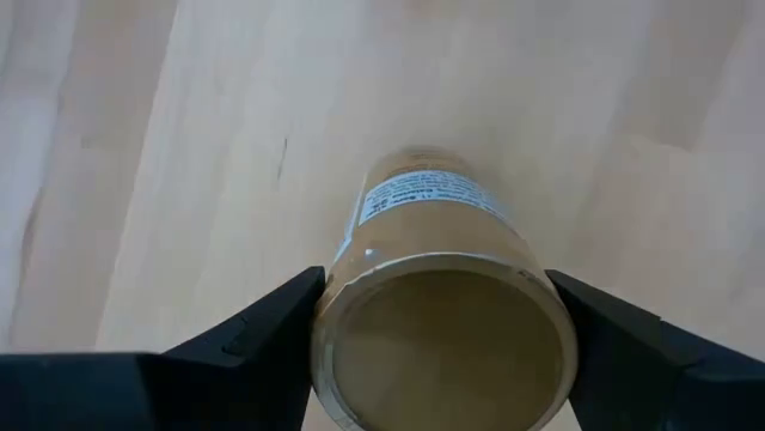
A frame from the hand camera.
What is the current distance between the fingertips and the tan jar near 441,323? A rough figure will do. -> 2 cm
